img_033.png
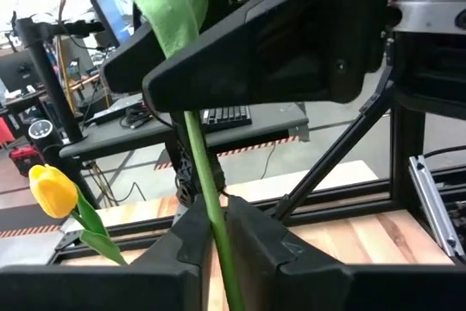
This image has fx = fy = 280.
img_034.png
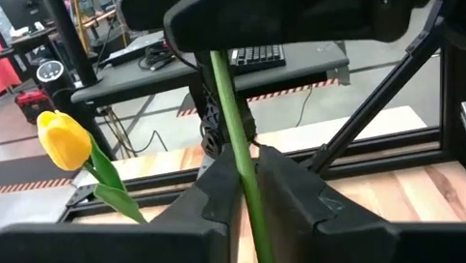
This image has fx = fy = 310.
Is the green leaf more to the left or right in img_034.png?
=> left
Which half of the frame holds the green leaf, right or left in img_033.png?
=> left
